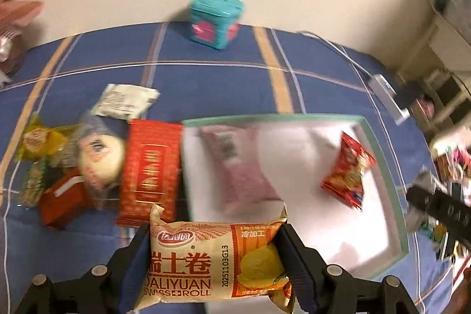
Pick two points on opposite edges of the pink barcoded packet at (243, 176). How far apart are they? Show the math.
Actual span ~ 9.3 cm
Edge pixels: (227, 125), (252, 204)
Apparent span = sqrt((252 - 227)**2 + (204 - 125)**2) = 83 px
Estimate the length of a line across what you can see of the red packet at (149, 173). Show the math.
Actual span ~ 5.6 cm
Edge pixels: (122, 171), (178, 177)
Apparent span = sqrt((178 - 122)**2 + (177 - 171)**2) = 56 px
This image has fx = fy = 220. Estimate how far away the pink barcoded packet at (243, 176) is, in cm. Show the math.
Distance from the camera = focal length * actual span / apparent span = 220 * 9.3 / 83 = 24.7 cm
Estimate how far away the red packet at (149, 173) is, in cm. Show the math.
Distance from the camera = focal length * actual span / apparent span = 220 * 5.6 / 56 = 22.0 cm
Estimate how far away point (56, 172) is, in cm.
21.0
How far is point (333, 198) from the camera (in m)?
0.257
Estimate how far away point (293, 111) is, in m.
0.308
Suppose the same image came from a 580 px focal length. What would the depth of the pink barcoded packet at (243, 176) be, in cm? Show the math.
Distance from the camera = focal length * actual span / apparent span = 580 * 9.3 / 83 = 65.0 cm
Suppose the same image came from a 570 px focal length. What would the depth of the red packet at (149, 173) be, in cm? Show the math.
Distance from the camera = focal length * actual span / apparent span = 570 * 5.6 / 56 = 57.0 cm
